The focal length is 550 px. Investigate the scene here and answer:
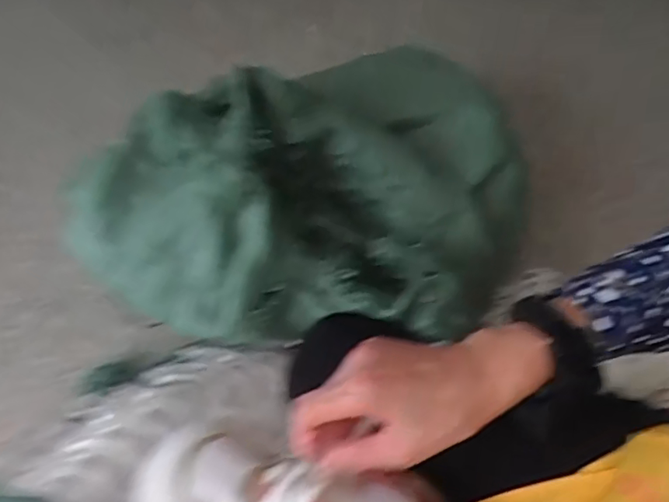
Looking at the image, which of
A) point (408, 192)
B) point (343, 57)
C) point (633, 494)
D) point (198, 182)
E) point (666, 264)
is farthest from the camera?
point (343, 57)

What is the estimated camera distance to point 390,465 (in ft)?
1.153

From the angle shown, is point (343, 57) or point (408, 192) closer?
point (408, 192)

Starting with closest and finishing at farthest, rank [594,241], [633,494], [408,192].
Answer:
[633,494]
[408,192]
[594,241]

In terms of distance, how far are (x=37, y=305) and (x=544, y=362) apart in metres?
0.977

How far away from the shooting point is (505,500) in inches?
15.09

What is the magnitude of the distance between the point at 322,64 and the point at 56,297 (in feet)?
2.627

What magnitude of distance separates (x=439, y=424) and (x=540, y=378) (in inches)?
2.79

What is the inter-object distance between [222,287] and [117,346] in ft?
1.071

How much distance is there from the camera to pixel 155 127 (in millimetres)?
758

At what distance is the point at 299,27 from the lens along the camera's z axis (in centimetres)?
123.2

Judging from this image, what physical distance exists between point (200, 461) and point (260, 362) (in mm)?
367

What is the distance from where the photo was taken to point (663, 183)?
1.007 m

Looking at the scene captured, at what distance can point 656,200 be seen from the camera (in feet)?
3.328

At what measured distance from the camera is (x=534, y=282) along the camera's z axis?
0.871m

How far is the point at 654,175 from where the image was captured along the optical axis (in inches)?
39.42

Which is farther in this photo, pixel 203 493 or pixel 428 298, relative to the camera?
pixel 428 298

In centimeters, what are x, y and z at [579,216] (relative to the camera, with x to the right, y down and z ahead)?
(45.2, -6.4, 99.1)

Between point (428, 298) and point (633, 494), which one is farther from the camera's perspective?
point (428, 298)

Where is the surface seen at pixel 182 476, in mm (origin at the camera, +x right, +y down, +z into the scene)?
(-105, 157, 394)

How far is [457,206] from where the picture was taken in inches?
31.17

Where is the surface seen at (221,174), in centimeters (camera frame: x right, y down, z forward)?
(-13.8, -9.4, 69.2)

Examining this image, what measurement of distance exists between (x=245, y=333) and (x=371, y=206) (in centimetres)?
25.1
